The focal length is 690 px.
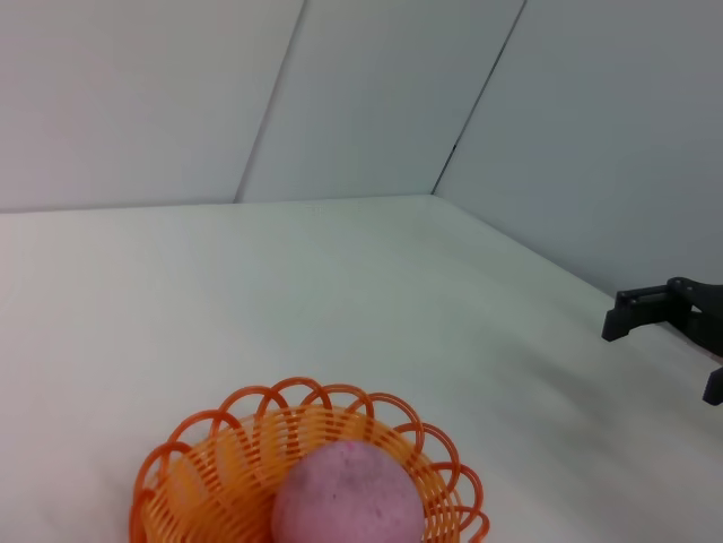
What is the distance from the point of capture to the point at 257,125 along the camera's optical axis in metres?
0.605

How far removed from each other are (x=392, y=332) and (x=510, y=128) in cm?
43.8

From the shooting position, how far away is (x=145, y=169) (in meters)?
0.545

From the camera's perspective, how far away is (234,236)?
23.22 inches

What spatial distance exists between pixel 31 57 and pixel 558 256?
2.186 feet

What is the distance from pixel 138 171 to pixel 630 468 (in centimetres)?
43.8

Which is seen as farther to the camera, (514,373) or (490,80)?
(490,80)

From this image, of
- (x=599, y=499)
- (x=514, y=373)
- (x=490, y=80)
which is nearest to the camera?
(x=599, y=499)

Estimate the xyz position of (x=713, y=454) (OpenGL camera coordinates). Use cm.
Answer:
(30.7, -15.4, -59.4)

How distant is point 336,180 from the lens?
75.4cm

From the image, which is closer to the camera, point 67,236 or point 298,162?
point 67,236

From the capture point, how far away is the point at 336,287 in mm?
582

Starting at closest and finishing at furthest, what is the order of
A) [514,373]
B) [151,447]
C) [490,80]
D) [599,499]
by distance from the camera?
[151,447], [599,499], [514,373], [490,80]

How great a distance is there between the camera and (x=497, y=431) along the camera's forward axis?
486 millimetres

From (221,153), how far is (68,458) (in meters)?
0.335

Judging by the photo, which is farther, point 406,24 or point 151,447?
point 406,24

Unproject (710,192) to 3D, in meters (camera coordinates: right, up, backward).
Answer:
(0.397, 0.091, -0.776)

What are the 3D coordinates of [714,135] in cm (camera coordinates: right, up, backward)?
(39.4, 15.2, -75.9)

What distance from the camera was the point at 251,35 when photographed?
53.9 cm

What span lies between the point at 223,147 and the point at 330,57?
129 millimetres

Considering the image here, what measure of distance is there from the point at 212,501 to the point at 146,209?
0.310 meters

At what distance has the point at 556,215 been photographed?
87.9cm

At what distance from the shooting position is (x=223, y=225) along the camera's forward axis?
1.971 ft
